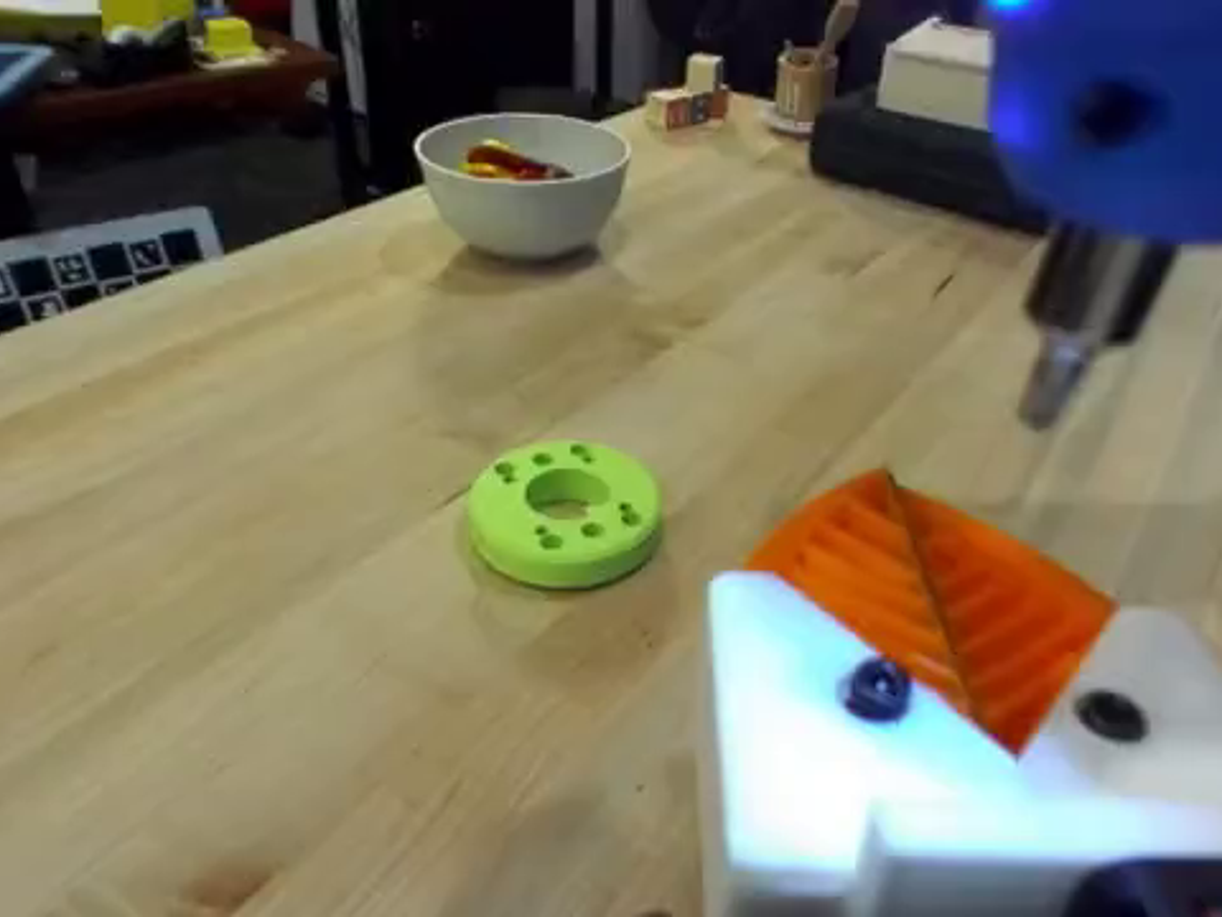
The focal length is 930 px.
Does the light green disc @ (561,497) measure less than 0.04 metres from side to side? no
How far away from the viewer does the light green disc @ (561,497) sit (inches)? 17.4
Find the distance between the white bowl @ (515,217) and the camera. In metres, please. 0.614
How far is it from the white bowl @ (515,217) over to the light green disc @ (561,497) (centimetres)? 25.3
